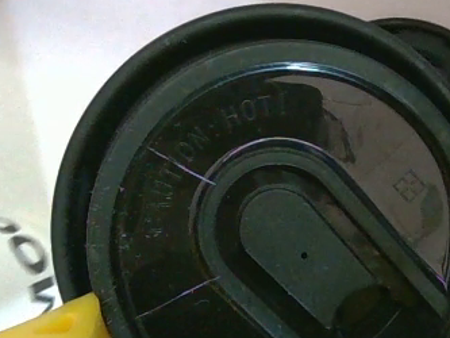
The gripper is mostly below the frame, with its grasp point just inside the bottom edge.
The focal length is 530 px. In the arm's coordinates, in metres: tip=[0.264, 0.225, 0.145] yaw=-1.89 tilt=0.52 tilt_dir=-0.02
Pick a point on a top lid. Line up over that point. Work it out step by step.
Top lid: at (277, 216)
Going straight down, the gripper lands at: (290, 331)
Gap right in the image ≈ -0.001 m
Gap up in the image ≈ 0.021 m
Image right, in the arm's axes = (cos(yaw), sin(yaw)) = (cos(-1.89), sin(-1.89)) = (-0.314, -0.949)
Image up, in the arm's axes = (-sin(yaw), cos(yaw)) = (0.949, -0.314)
Move = gap right × image right + gap up × image up = -0.001 × (-0.314, -0.949) + 0.021 × (0.949, -0.314) = (0.020, -0.006) m
Target = tip + move = (0.264, 0.225) + (0.020, -0.006) = (0.284, 0.219) m
Length of the move = √(0.020² + (-0.006)²) = 0.021 m
Lined up before moving (within 0.02 m)? 0.021 ≥ 0.02, so no
